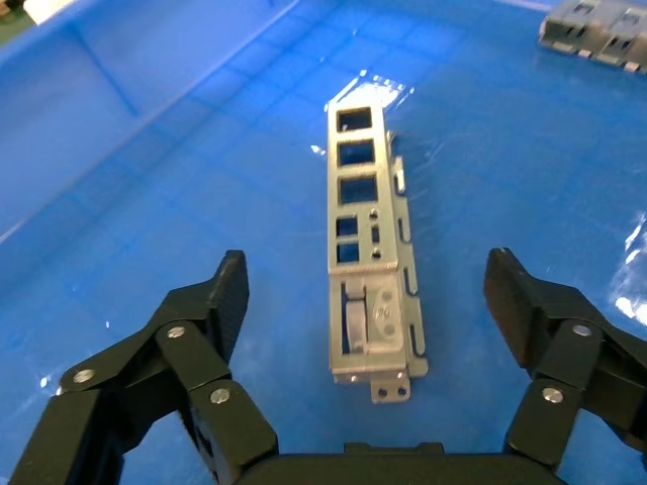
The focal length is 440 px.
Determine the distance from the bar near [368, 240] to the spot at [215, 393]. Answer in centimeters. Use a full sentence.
Taking depth into account, the bar near [368, 240] and the spot at [215, 393] are 9.4 centimeters apart.

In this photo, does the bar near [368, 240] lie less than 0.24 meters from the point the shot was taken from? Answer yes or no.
Yes

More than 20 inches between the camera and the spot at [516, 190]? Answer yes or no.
No

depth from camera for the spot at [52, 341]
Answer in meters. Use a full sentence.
The spot at [52, 341] appears at a camera distance of 0.204 meters.

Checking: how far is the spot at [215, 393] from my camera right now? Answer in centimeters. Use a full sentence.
Relative to the camera, the spot at [215, 393] sits at a depth of 9.1 centimeters.

